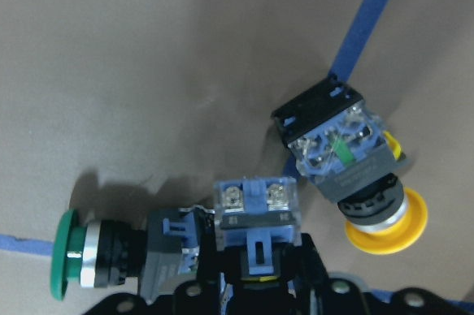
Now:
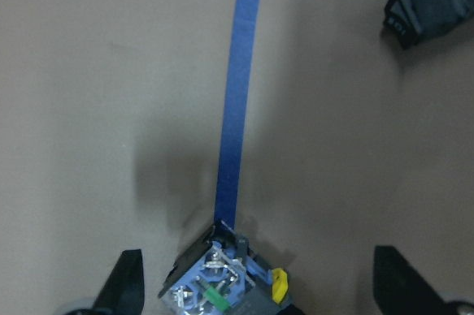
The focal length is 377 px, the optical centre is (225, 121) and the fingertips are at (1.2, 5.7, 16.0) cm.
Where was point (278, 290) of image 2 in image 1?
[395, 149]
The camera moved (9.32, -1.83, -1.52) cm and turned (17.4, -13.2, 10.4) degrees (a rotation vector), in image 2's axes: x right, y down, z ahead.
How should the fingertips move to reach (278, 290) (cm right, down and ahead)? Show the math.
Same point in image 1: (395, 149)
Lens distortion: small
With the camera's turn undone = (395, 149) rotated by (-17.4, 13.2, -10.4) degrees = (545, 236)
Shift in x = 545 - 278 = 267 px
Pixels from centre = 545 - 225 = 320 px
Depth = (focal length * move right - pixels from centre * move ahead) / shift = (377 * 9.32 - 320 * (-1.52)) / 267 = (3513.64 - (-486.4)) / 267 = 4000.04 / 267 = 15.0 cm
Right of the camera = (x - centre x) * depth / focal length = (278 - 225) * 15.0 / 377 = 2.1 cm
Down from the camera = (y - centre y) * depth / focal length = (290 - 121) * 15.0 / 377 = 6.7 cm
From the fingertips = (right, down, depth) - fingertips = (2.1, 6.7, 15.0) - (1.2, 5.7, 16.0) = (0.9, 1.0, -1.0) cm
Between the fingers? yes
